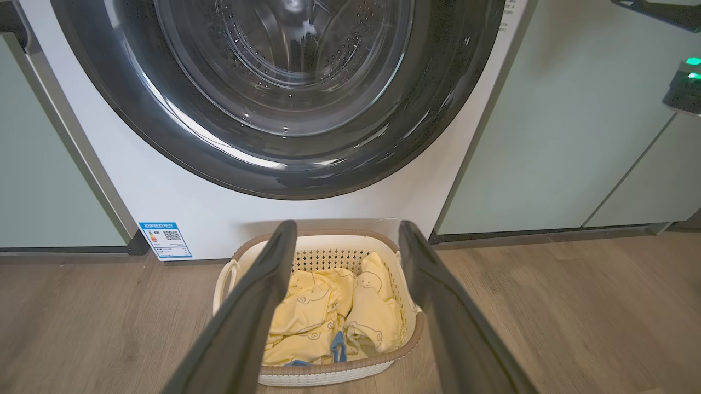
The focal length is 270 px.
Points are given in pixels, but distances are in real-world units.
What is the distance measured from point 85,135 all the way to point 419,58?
0.48 metres

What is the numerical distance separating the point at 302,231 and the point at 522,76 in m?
0.44

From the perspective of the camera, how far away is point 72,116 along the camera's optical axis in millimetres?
358

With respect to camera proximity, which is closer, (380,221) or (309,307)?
(309,307)

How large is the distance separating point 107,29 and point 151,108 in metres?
0.09

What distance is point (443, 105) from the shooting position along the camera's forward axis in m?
0.36

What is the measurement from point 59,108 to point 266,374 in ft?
1.48

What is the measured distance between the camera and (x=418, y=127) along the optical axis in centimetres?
38.5

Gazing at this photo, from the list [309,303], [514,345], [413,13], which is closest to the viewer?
[413,13]

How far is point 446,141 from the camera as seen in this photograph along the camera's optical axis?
18.00 inches

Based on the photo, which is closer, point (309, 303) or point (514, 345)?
point (309, 303)

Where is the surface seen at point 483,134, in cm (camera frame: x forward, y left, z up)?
(46.0, -22.8, 9.3)

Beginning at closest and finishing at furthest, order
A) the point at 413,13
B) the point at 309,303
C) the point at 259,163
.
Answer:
the point at 413,13, the point at 259,163, the point at 309,303

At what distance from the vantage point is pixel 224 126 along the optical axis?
1.237 ft

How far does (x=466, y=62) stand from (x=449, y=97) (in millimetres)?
46

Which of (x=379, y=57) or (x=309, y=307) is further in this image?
(x=309, y=307)

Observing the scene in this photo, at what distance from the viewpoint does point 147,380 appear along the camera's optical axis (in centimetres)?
42.0

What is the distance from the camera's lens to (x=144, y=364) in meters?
0.44

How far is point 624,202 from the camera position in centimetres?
65.3

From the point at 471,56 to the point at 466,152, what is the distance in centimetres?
19.1

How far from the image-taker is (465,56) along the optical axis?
1.073ft

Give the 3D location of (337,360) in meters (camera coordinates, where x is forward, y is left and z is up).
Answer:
(0.422, 0.021, -0.270)

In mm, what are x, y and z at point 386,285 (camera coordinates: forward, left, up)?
(479, -64, -171)
